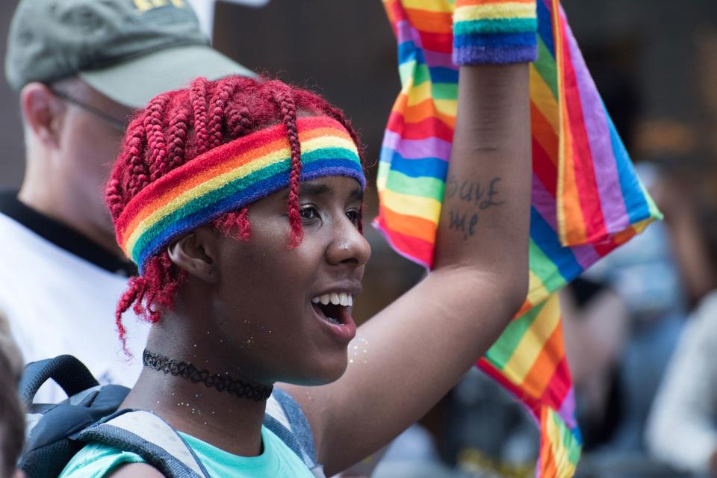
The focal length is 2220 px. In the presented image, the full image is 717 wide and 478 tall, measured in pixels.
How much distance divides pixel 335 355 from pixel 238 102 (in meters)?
0.45

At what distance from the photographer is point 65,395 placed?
15.7 feet

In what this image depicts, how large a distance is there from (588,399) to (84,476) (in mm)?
7747

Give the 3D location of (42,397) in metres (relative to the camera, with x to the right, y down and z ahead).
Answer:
(-0.67, 0.34, 4.75)

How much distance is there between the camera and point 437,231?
4879 millimetres

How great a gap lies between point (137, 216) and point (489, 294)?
1.13 m

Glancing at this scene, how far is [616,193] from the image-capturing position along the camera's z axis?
5059 mm

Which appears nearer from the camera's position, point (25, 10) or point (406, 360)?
point (406, 360)

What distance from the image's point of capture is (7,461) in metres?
2.70

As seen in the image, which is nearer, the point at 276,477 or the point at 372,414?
the point at 276,477

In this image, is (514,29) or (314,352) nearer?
(314,352)

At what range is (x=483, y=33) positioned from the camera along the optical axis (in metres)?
4.50

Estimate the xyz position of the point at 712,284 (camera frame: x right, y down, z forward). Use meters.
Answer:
(2.07, 0.27, 13.05)

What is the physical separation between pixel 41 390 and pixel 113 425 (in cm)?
140

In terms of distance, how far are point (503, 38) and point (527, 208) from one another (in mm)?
384

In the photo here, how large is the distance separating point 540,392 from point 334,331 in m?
1.69

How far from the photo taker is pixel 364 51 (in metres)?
15.7

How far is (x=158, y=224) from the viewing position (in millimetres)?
3646

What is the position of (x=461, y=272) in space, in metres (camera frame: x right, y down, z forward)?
(0.22, 0.07, 4.70)

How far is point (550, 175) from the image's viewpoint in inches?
200

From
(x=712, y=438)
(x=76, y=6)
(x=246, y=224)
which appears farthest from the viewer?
(x=712, y=438)

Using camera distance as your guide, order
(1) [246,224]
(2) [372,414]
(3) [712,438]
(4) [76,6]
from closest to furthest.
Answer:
(1) [246,224]
(2) [372,414]
(4) [76,6]
(3) [712,438]

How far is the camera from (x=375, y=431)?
14.8 feet
